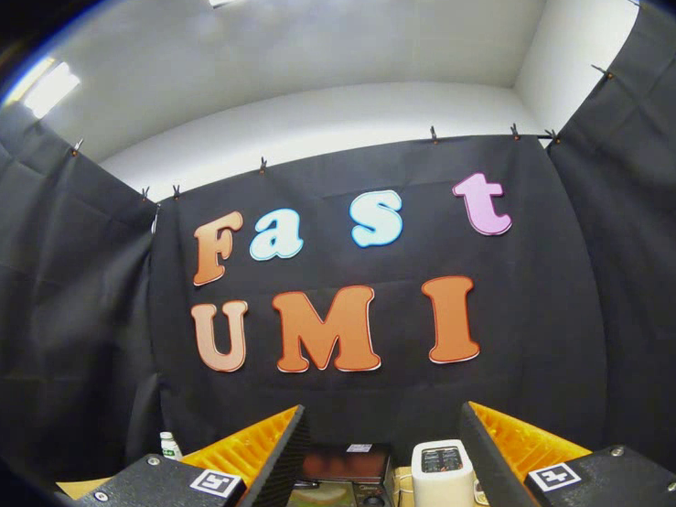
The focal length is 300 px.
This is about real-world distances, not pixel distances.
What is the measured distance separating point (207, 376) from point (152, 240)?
2.675 feet

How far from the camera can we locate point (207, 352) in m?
0.980

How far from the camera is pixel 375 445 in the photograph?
518 mm

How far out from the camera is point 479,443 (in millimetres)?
90

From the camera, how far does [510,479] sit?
5.5 cm

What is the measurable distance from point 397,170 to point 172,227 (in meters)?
1.061

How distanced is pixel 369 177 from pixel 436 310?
623 millimetres

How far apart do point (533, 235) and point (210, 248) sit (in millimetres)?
1218

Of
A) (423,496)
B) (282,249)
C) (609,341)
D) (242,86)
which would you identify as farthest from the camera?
(242,86)

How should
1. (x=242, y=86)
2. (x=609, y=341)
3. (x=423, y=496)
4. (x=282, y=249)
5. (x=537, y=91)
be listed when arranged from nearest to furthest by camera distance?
(x=423, y=496), (x=609, y=341), (x=282, y=249), (x=537, y=91), (x=242, y=86)

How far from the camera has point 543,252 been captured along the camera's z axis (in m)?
0.796

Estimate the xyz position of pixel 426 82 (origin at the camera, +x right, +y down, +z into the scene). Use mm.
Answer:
(623, -1598, 1955)

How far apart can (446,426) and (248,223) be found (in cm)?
108.2

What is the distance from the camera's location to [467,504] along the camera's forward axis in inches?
11.79

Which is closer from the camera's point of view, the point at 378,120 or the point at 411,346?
the point at 411,346

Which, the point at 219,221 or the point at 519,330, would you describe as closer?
the point at 519,330

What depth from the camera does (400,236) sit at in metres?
0.964

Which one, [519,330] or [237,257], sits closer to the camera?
[519,330]

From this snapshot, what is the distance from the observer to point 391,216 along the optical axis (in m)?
1.005

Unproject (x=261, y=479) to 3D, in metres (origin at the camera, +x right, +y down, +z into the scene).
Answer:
(-0.031, 0.084, 0.070)

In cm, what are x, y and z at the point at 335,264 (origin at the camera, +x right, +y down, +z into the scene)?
(-1.0, 3.9, 98.3)

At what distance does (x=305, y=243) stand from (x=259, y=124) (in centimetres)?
150.6

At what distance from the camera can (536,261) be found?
79.6 cm
